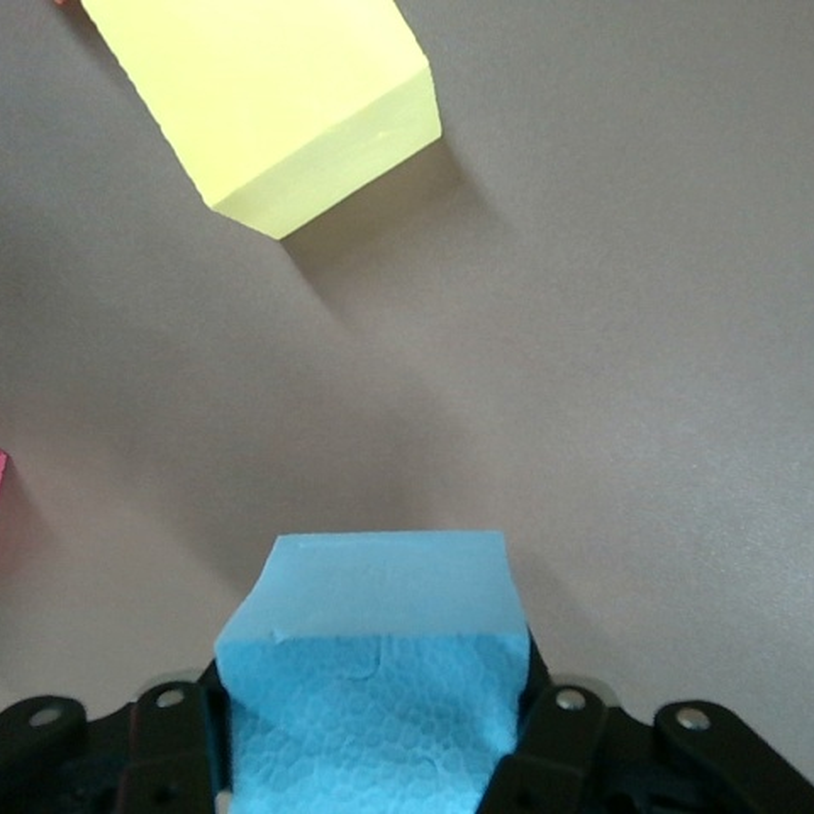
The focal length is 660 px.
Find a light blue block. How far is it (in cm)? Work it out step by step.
Location: (372, 657)
Edges: (221, 673), (526, 673)
Size in pixels = 526 - 221 = 305 px
Real size ≈ 5.5 cm
Distance from the camera = focal length * real size / size in pixels = 660 * 5.5 / 305 = 11.9 cm
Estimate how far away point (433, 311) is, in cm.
21.3
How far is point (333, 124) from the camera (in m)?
0.15
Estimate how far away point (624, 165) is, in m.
0.20
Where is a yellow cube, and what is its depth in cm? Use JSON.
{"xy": [284, 102], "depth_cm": 15.0}
